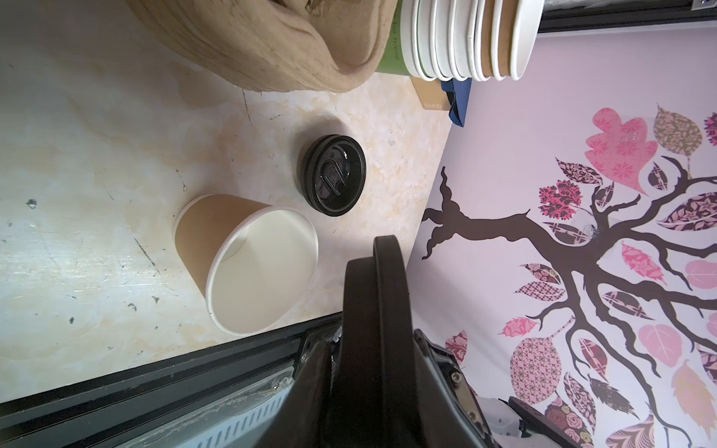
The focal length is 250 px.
> Relative to the fingertips, is the round black lid seen at (334, 176) or the lidless paper cup seen at (248, 267) nearer? Reply in plain English.
Measured against the round black lid seen at (334, 176) and the lidless paper cup seen at (248, 267), the gripper tips sit closer to the lidless paper cup.
